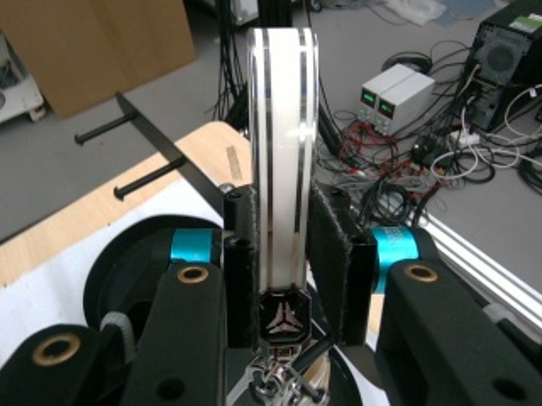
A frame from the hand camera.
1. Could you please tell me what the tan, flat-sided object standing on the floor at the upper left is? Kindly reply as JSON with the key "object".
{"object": "cardboard box"}
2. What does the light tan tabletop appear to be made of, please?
Wood or a wood-like board
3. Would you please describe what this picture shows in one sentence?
A black robotic gripper with teal accents holds a white strap with shiny stripes and metal clasps above a work table, with tangled cables and electronic equipment on the grey floor behind it.
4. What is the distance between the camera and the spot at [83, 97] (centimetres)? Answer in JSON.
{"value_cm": 162}
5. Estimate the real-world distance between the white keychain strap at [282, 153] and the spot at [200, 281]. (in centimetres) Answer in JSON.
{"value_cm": 4}
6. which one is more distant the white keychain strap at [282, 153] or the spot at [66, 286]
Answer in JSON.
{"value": "spot at [66, 286]"}
